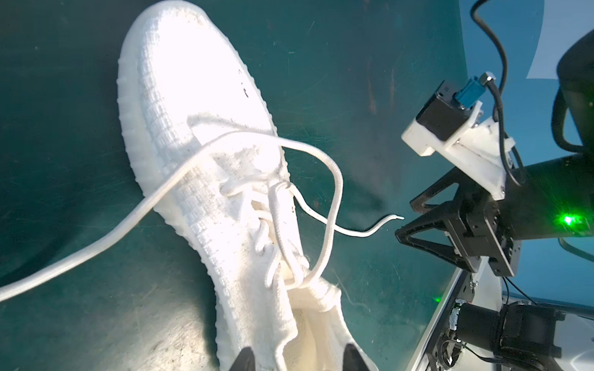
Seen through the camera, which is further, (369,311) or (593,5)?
(593,5)

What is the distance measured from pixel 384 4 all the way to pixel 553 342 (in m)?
0.458

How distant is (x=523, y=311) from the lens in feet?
1.220

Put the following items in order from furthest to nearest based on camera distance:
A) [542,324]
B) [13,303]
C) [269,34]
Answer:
[542,324] > [269,34] > [13,303]

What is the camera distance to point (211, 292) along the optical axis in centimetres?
17.1

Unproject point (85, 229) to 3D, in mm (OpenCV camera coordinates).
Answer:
(-109, 21, 131)

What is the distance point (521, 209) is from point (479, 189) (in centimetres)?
3.1

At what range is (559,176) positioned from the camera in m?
0.178

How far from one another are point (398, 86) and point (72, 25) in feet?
1.027

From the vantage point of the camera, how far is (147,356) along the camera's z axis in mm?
146

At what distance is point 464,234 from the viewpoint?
0.703ft

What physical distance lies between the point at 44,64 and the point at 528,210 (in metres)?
0.309

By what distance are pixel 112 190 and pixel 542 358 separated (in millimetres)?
511

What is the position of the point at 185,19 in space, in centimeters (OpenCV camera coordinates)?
(-5.4, -7.5, 13.1)

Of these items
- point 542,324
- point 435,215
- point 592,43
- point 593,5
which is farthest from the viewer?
point 593,5

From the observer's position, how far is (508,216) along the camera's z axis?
0.664 feet

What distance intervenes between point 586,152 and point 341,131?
17.0 centimetres

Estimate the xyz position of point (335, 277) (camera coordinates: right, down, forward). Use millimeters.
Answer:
(38, 88, 253)

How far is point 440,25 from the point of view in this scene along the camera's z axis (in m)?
0.413

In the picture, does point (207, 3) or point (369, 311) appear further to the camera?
point (369, 311)

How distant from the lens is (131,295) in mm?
142

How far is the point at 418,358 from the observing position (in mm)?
372

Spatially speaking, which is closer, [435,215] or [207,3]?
[207,3]
